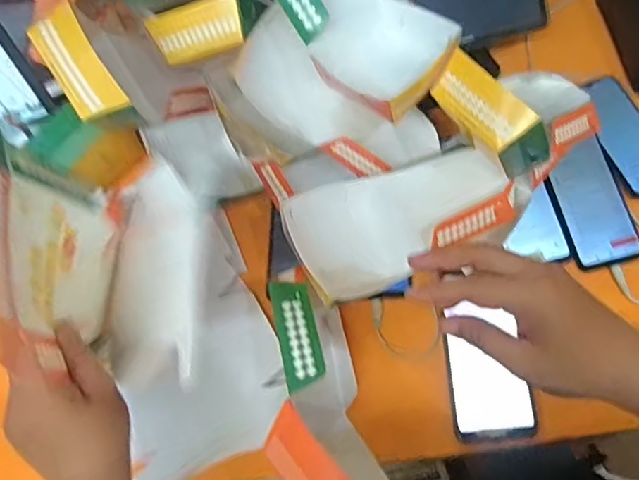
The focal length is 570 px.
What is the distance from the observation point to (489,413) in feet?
1.759

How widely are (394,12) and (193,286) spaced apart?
1.141ft

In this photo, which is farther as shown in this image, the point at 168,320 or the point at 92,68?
the point at 168,320

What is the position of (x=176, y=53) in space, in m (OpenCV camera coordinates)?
(-0.148, -0.197, 0.617)

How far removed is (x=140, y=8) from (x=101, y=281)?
0.350 m

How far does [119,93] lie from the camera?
53.3cm

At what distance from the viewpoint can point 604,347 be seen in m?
0.319

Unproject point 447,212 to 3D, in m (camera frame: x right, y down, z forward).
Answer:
(0.136, -0.029, 0.586)

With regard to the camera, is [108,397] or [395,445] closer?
[108,397]

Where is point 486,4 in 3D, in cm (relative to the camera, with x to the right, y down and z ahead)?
(20.0, -28.3, 65.3)

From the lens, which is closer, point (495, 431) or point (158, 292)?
point (495, 431)

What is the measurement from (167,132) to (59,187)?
19.7 cm

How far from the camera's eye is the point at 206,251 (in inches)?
24.78

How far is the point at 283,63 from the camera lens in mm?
584

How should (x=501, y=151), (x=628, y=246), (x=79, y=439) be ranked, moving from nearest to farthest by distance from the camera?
(x=79, y=439) → (x=501, y=151) → (x=628, y=246)

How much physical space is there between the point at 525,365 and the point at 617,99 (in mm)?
459

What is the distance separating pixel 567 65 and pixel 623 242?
271 mm

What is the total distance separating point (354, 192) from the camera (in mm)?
590

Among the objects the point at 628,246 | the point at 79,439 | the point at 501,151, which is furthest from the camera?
the point at 628,246

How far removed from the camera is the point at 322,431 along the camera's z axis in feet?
1.806

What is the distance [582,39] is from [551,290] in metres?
0.529

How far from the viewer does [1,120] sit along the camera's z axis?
2.228 feet

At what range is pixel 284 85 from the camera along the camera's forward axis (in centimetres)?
59.1
